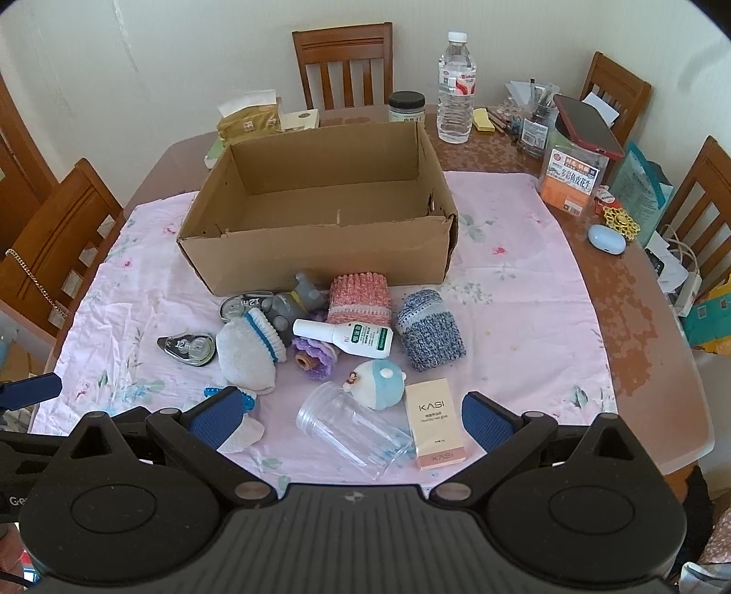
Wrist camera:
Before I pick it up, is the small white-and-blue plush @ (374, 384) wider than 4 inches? Nope
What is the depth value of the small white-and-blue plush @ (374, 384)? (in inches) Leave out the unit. 11.2
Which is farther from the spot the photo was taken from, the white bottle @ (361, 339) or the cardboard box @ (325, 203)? cardboard box
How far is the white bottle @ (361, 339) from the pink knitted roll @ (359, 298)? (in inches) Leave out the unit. 2.1
